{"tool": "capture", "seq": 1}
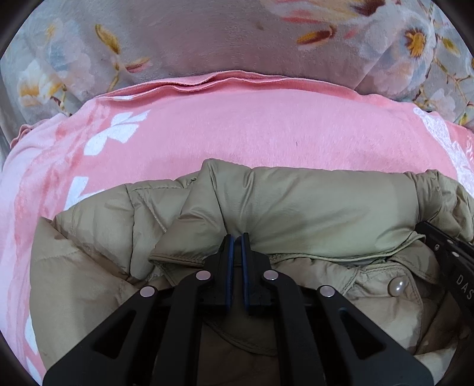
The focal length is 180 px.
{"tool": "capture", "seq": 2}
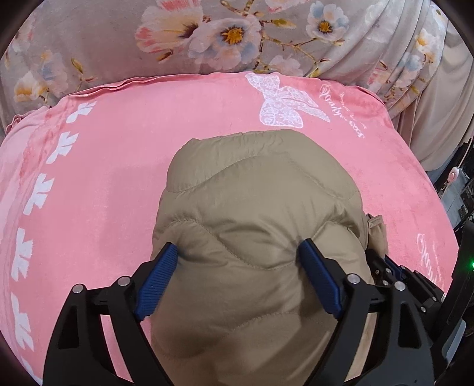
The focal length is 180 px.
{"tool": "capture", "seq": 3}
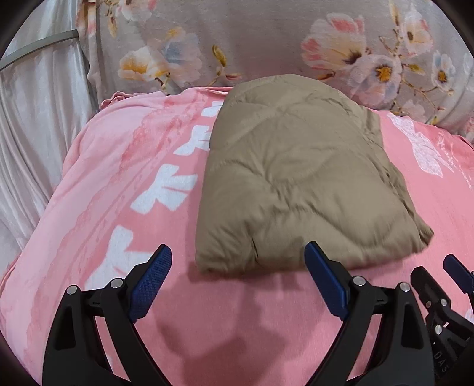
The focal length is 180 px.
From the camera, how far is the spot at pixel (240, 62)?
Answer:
40.0 cm
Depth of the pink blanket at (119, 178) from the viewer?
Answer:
32.4 cm
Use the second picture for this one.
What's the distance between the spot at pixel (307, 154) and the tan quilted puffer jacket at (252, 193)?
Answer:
6.9 cm
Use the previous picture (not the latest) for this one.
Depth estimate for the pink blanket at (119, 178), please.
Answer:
26.8 cm
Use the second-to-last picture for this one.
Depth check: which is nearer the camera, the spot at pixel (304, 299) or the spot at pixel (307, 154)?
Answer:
the spot at pixel (304, 299)
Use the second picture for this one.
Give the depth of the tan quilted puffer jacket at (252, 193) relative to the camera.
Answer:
12.0 cm
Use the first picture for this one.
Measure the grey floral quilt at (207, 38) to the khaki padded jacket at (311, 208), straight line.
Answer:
23.5 cm
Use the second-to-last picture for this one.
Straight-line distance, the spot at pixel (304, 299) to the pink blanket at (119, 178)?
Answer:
31.5 cm
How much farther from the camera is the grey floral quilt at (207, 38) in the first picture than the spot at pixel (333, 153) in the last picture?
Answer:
2.7 cm
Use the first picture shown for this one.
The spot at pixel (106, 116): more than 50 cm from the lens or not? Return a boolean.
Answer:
false
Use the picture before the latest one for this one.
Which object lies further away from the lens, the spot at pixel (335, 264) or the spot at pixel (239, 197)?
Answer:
the spot at pixel (239, 197)
